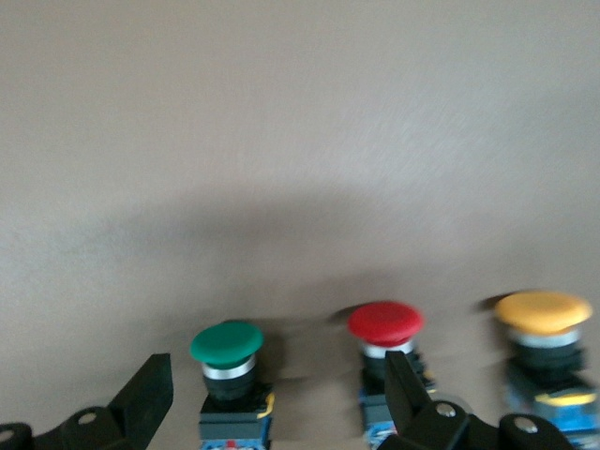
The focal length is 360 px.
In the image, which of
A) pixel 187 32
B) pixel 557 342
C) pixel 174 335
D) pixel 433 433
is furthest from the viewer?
pixel 174 335

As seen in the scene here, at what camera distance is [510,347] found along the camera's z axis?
0.647 feet

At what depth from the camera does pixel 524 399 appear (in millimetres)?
183

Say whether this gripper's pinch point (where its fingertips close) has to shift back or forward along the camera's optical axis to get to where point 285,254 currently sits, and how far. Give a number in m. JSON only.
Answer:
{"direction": "forward", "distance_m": 0.042}

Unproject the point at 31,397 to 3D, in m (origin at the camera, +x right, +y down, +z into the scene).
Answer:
(-0.171, 0.107, 0.227)

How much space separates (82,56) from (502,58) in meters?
0.227

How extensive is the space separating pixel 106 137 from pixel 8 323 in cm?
13.2

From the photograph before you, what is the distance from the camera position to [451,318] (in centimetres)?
20.3

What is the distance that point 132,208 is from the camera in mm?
209

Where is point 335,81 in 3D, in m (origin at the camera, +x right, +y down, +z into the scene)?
(0.018, -0.078, 0.193)

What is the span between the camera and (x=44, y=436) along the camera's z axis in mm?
103

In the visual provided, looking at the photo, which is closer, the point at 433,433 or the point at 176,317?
the point at 433,433

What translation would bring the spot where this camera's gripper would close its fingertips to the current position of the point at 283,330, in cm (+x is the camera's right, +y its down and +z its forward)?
(0.0, 0.1, 4.7)

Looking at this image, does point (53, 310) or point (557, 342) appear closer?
point (557, 342)

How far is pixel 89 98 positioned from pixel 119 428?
0.583 ft

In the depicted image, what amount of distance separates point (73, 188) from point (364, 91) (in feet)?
0.574

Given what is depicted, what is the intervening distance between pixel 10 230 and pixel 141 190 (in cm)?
8.6

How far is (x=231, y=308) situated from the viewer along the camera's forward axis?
0.212 meters

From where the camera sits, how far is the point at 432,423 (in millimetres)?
99

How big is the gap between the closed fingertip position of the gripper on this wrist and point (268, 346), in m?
0.051

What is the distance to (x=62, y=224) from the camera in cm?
21.3

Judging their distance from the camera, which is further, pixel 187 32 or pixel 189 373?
pixel 189 373

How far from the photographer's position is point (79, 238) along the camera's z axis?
0.213 metres

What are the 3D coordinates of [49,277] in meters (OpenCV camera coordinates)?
(-0.153, 0.031, 0.217)

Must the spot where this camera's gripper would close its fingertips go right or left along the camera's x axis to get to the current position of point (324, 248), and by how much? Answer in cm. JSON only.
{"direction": "right", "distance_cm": 2.3}

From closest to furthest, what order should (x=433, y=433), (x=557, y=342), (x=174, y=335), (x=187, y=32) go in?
(x=433, y=433), (x=557, y=342), (x=187, y=32), (x=174, y=335)
